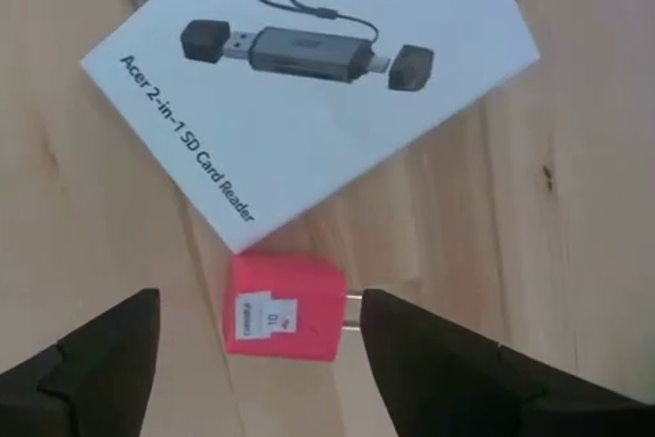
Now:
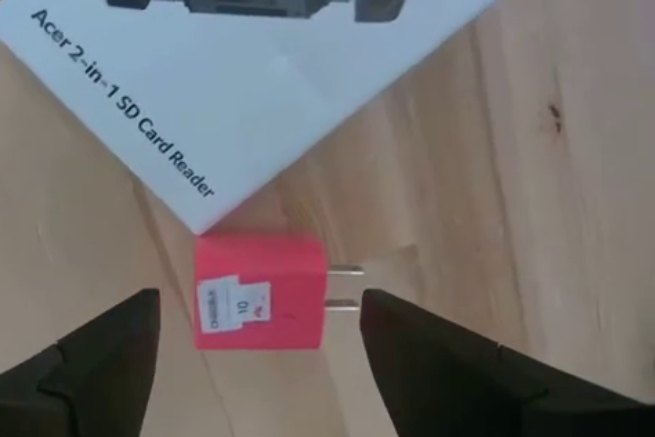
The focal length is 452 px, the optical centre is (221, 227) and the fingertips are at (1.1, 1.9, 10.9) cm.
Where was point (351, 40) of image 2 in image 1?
[381, 104]
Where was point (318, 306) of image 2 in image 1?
[337, 323]
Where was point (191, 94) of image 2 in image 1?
[245, 135]
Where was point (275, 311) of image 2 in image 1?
[300, 325]
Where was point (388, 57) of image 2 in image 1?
[410, 120]
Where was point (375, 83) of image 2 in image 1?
[397, 141]
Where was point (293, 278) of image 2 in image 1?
[317, 298]
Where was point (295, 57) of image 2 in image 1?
[335, 113]
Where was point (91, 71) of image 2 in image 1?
[164, 108]
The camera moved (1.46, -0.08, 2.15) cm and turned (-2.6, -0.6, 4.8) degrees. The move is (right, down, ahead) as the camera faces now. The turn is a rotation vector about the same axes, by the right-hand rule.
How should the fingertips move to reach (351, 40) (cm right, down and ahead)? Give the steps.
Match in image 1: (381, 104)
Lens distortion: small
Without the rotation = (381, 104) rotated by (2.6, 0.6, -4.8) degrees = (377, 68)
Disparity in y = 68 - 40 = 28 px
Pixels from centre = 68 - 227 = -159 px
Depth = (focal length · move down - pixels from centre · move ahead) / disparity = (452 · (-0.08) - (-159) · 2.15) / 28 = (-36.16 - (-341.85)) / 28 = 305.69 / 28 = 10.9 cm
Right of the camera = (x - centre x) · depth / focal length = (351 - 221) · 10.9 / 452 = 3.1 cm
Down from the camera = (y - centre y) · depth / focal length = (40 - 227) · 10.9 / 452 = -4.5 cm
From the fingertips = (right, down, depth) - fingertips = (3.1, -4.5, 10.9) - (1.1, 1.9, 10.9) = (2.0, -6.4, 0.0) cm
Is that point where the fingertips would close? no
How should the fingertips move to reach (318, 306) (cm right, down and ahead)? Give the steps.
Match in image 1: (337, 323)
Lens distortion: small
Without the rotation = (337, 323) rotated by (2.6, 0.6, -4.8) degrees = (348, 292)
Disparity in x = 348 - 318 = 30 px
Pixels from centre = 348 - 221 = 127 px
Depth = (focal length · move right - pixels from centre · move ahead) / disparity = (452 · 1.46 - 127 · 2.15) / 30 = (659.92 - 273.05) / 30 = 386.87 / 30 = 12.9 cm
Right of the camera = (x - centre x) · depth / focal length = (318 - 221) · 12.9 / 452 = 2.8 cm
Down from the camera = (y - centre y) · depth / focal length = (306 - 227) · 12.9 / 452 = 2.3 cm
From the fingertips = (right, down, depth) - fingertips = (2.8, 2.3, 12.9) - (1.1, 1.9, 10.9) = (1.7, 0.4, 2.0) cm
Is that point where the fingertips would close? no
